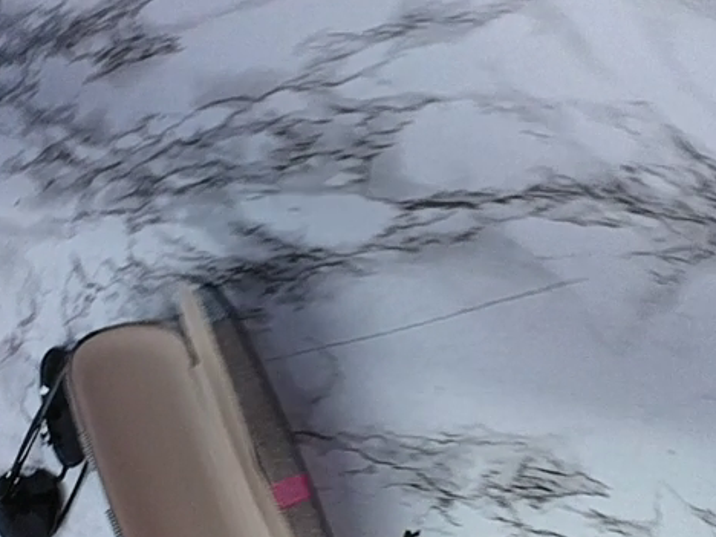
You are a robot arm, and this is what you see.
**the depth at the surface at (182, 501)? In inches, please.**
7.8 inches

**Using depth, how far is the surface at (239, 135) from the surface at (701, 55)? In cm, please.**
23.1 centimetres

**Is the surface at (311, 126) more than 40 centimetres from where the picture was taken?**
no

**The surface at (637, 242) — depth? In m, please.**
0.198 metres

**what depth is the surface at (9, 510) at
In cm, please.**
23.1 centimetres

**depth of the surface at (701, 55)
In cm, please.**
20.3 centimetres

